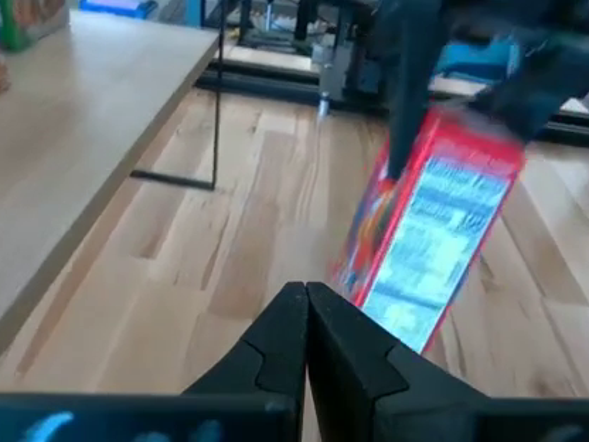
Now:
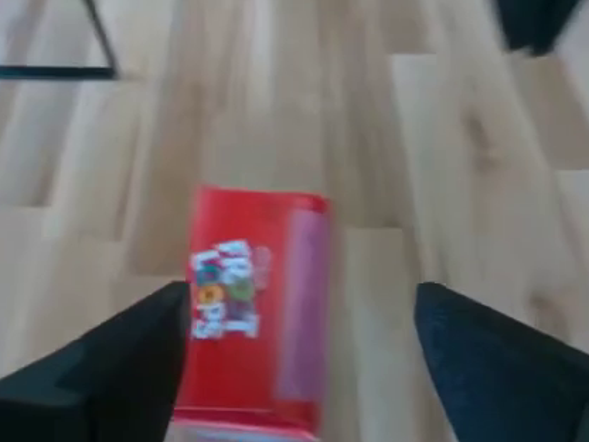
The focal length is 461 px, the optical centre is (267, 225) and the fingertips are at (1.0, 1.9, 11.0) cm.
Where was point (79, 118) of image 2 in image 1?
[183, 210]
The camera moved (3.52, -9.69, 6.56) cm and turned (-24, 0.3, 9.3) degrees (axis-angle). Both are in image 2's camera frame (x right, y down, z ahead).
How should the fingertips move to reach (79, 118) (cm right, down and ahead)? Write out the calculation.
Match in image 1: (183, 210)
Lens distortion: small
With the camera's turn undone = (183, 210) rotated by (24, -0.3, -9.3) degrees = (153, 19)
Disparity in y = 19 - 118 = -99 px
Pixels from centre = 19 - 225 = -206 px
Depth = (focal length · move down - pixels from centre · move ahead) / disparity = (461 · (-9.69) - (-206) · 6.56) / (-99) = (-4467.09 - (-1351.36)) / (-99) = -3115.73 / (-99) = 31.5 cm
Right of the camera = (x - centre x) · depth / focal length = (79 - 267) · 31.5 / 461 = -12.8 cm
Down from the camera = (y - centre y) · depth / focal length = (118 - 225) · 31.5 / 461 = -7.3 cm
Offset = (right, down, depth) - fingertips = (-12.8, -7.3, 31.5) - (1.0, 1.9, 11.0) = (-13.8, -9.2, 20.5) cm
Would the fingertips close on that exact spot? no
